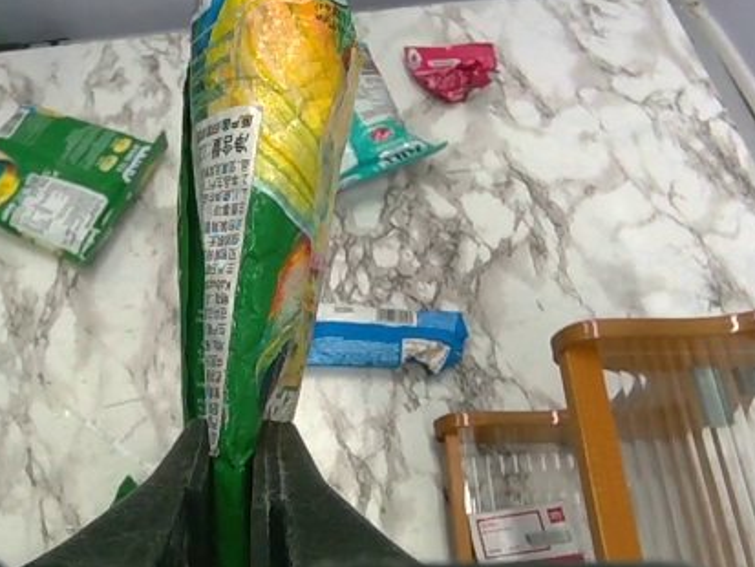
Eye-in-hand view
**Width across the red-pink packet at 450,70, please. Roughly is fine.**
Approximately 76 millimetres

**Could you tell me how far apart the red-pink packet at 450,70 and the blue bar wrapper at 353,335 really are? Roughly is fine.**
Approximately 282 millimetres

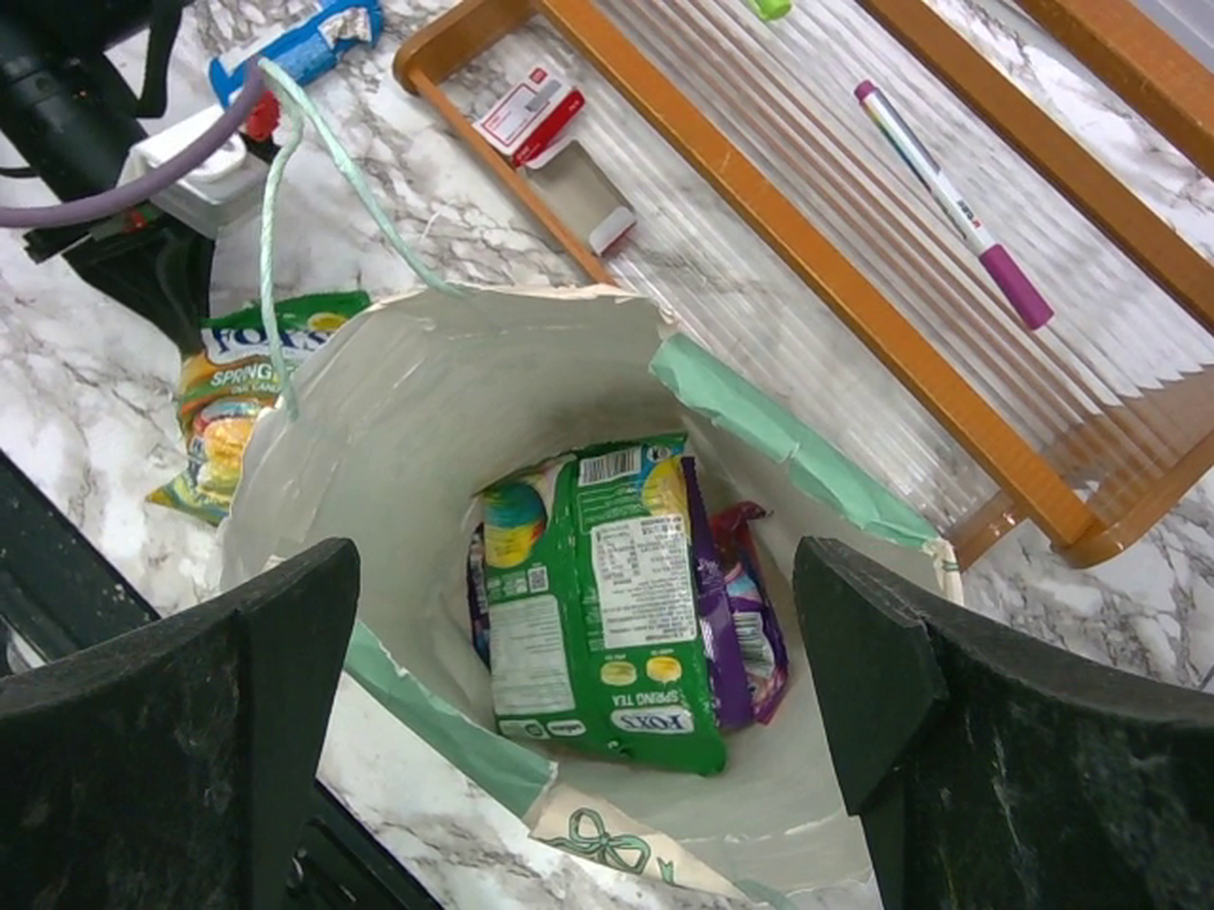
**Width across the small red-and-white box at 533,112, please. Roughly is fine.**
Approximately 46 millimetres

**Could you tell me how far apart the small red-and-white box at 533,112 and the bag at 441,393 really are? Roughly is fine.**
Approximately 295 millimetres

